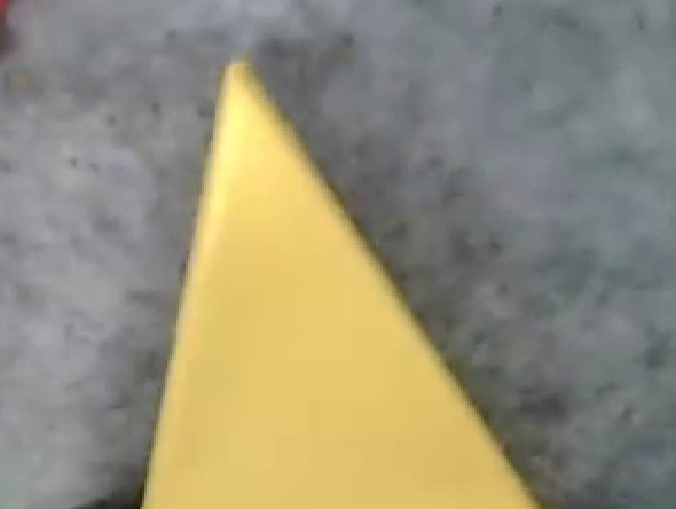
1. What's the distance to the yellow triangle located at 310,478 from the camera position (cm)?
around 10.6 cm
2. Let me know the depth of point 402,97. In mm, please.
around 95 mm
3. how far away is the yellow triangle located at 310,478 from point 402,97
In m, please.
around 0.039 m
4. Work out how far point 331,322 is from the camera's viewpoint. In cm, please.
around 9.9 cm
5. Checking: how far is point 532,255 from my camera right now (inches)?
around 4.0 in
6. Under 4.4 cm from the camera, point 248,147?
nope
